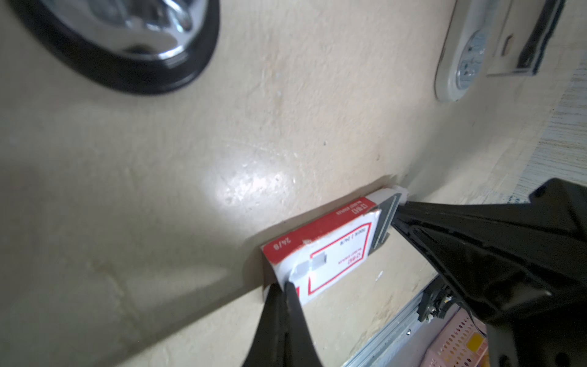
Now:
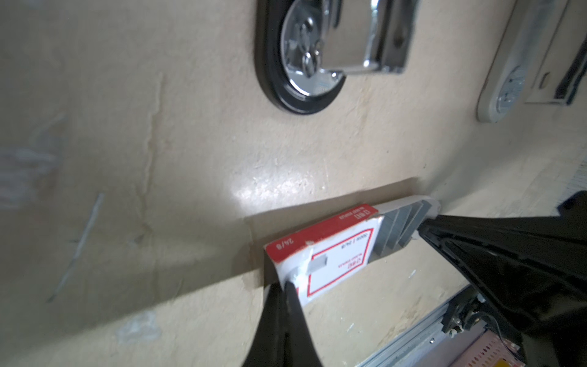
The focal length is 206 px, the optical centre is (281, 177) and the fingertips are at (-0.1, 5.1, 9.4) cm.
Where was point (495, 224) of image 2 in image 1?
[462, 210]
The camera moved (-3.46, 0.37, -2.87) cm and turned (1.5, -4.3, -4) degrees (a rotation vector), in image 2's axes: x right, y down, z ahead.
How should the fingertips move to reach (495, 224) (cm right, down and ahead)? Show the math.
In image 1: (462, 210)
Lens distortion: small
With the camera's turn undone = (462, 210) rotated by (-1.5, 4.3, 4) degrees = (489, 232)
Parallax in y = 232 - 224 = 8 px, too small to triangulate
Depth ≈ 13.0 cm
Right of the camera ≈ 13.6 cm
Down from the camera ≈ 2.8 cm
From the fingertips = (right, down, depth) - fingertips = (13.6, 2.8, 13.0) - (-0.1, 5.1, 9.4) = (13.7, -2.3, 3.6) cm
Is that point where the fingertips would close? no
